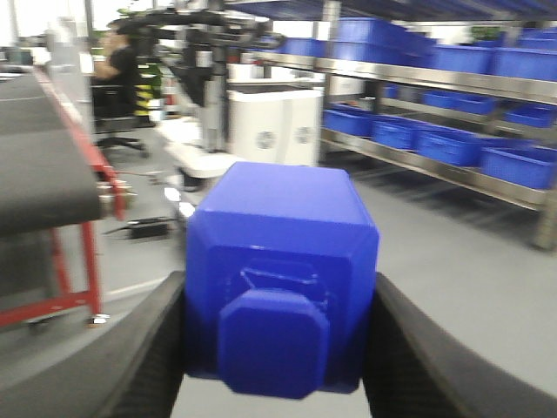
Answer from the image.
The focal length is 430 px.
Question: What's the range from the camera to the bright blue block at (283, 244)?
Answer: 0.3 feet

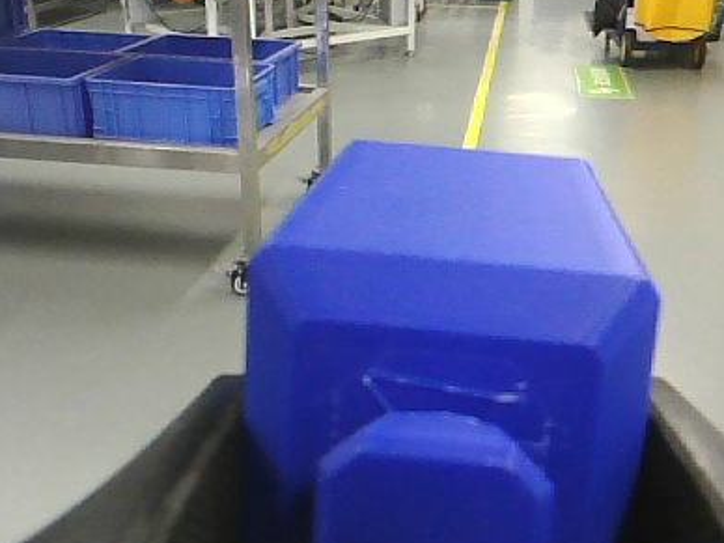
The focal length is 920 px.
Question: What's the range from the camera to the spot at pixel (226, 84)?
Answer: 8.7 feet

